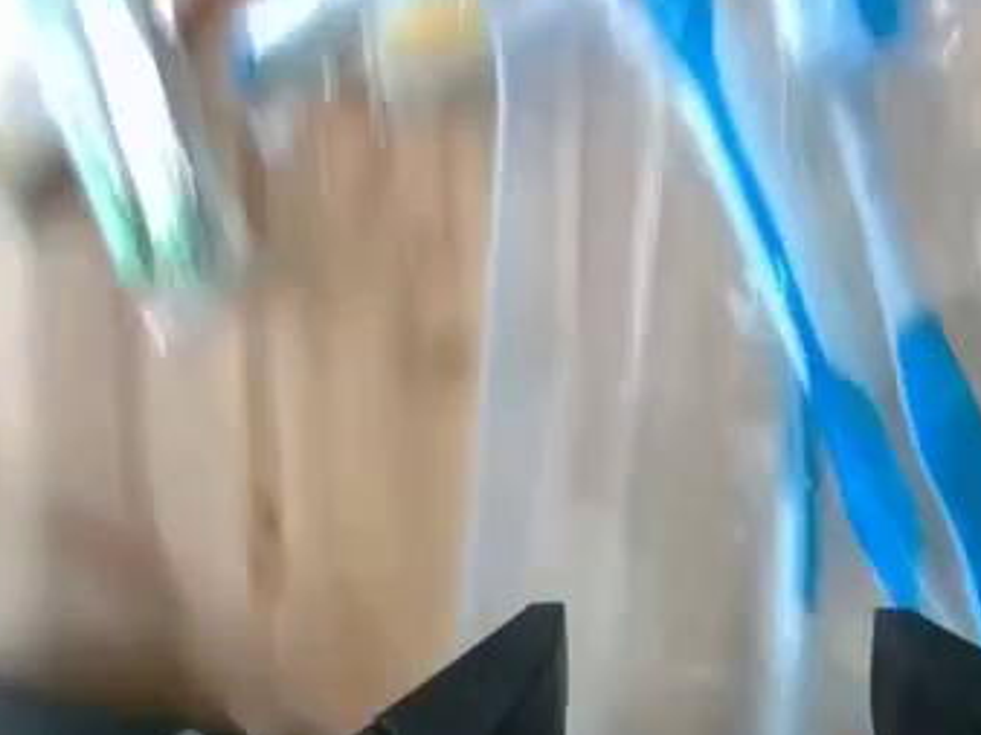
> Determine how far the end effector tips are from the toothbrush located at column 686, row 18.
Approximately 0.141 m.
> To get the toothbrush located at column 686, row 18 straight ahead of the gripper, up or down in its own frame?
Up.
